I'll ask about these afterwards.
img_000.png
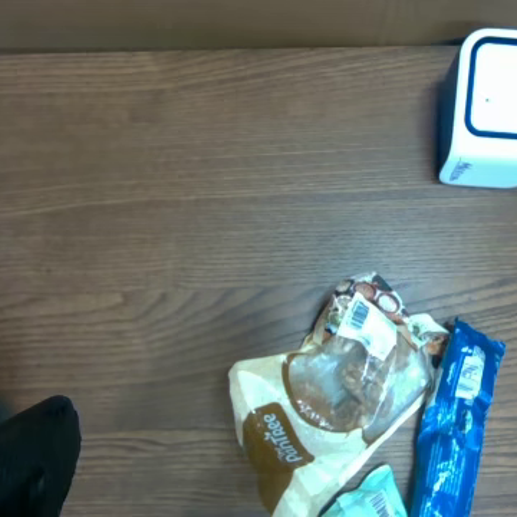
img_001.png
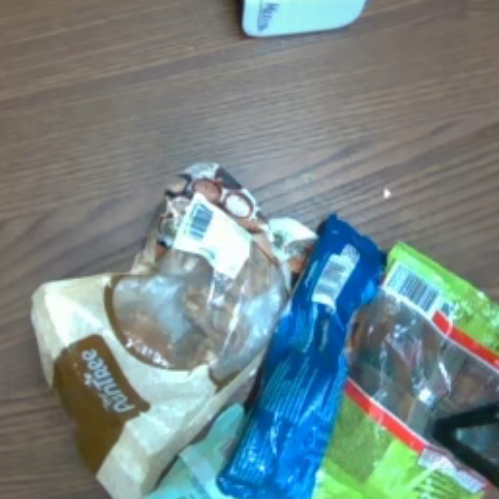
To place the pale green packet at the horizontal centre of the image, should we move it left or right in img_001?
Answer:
Left.
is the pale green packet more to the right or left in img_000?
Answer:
Right.
